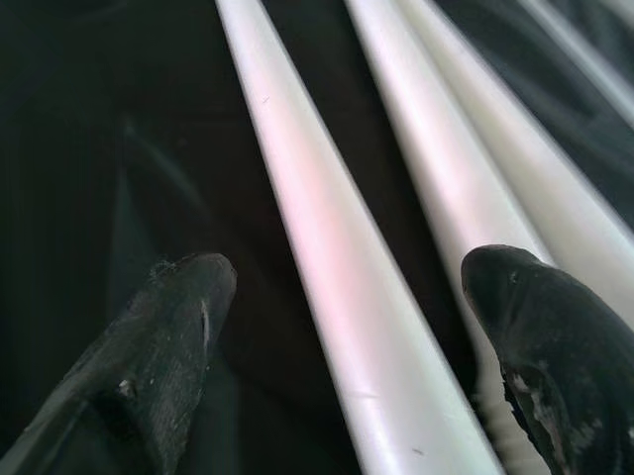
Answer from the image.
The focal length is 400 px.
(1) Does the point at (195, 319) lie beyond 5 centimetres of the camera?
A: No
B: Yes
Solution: B
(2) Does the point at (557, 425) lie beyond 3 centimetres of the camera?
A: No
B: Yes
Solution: B
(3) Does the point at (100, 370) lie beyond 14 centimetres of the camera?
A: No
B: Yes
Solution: A
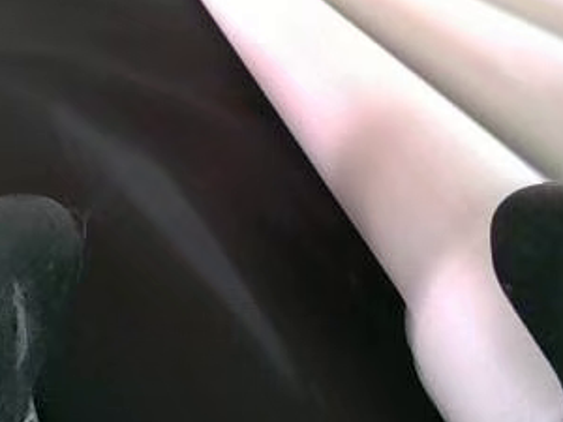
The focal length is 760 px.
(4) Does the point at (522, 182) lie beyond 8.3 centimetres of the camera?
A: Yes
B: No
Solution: A
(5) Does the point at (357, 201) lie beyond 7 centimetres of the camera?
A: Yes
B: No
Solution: A
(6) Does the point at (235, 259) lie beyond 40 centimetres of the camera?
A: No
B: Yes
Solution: A
